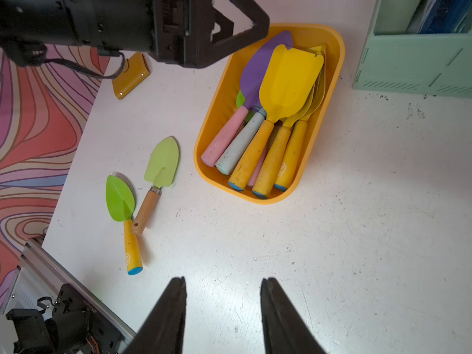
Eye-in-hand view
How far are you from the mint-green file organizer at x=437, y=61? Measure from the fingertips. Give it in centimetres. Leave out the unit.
31.6
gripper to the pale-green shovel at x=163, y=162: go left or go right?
left
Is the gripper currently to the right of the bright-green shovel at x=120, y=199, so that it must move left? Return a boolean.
true
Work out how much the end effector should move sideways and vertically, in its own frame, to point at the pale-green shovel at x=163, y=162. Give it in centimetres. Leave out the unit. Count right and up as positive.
-13.6, -7.2
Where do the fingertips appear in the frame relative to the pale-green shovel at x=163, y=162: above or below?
below
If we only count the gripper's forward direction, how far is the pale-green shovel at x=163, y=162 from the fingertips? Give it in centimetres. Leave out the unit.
31.9
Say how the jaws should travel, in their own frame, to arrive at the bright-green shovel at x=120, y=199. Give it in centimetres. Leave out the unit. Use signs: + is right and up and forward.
-23.7, -14.9, 30.5
